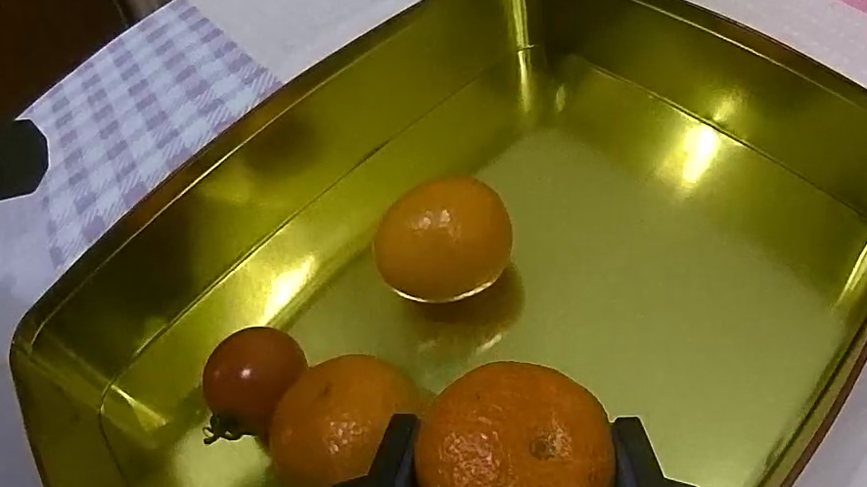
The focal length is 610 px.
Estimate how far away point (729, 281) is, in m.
0.178
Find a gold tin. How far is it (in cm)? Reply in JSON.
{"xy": [275, 142], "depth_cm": 18.5}
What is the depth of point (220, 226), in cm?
18.5
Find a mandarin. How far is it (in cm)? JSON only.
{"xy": [514, 460], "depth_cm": 9.8}
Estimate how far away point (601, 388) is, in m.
0.164
